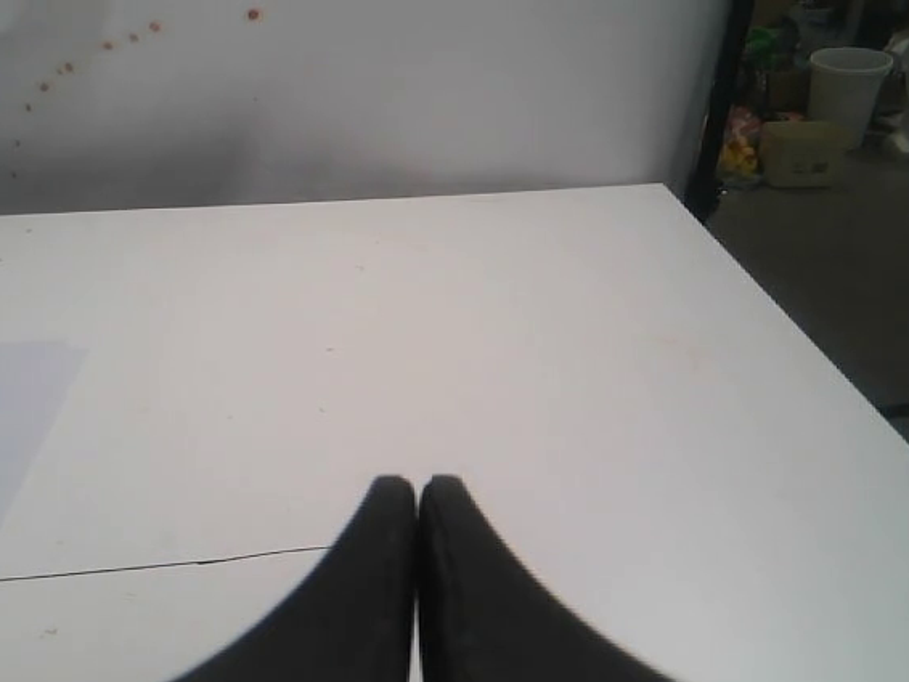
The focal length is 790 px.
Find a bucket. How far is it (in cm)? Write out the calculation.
Location: (847, 79)
Edge pixels: (811, 77), (873, 102)
Apparent size = √((873 − 811)² + (102 − 77)²) = 67 px
Actual size ≈ 22.7 cm
Depth = focal length × actual size ÷ apparent size = 790 × 22.7 ÷ 67 = 267.7 cm
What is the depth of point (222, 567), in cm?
34.4
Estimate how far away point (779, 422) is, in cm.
42.5
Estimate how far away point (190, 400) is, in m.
0.446
